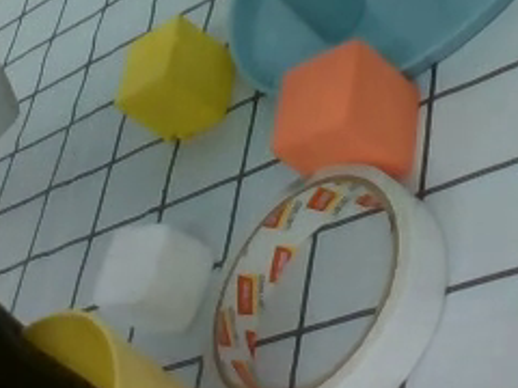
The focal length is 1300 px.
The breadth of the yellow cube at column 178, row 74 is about 4.6 cm.
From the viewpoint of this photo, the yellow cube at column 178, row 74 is 47.4 cm away.
